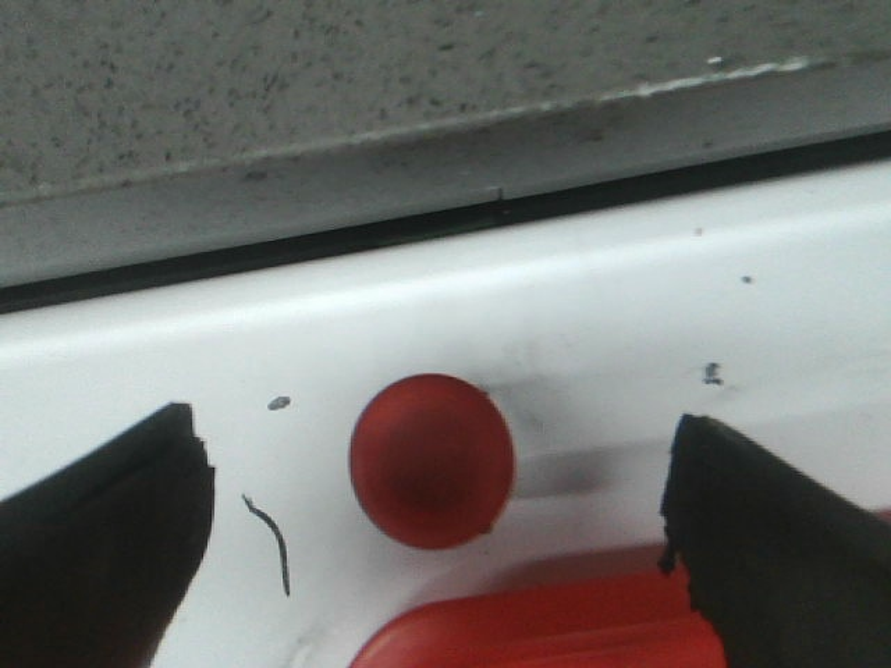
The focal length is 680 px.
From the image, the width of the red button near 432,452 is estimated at 4 centimetres.
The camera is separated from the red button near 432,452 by 16 centimetres.
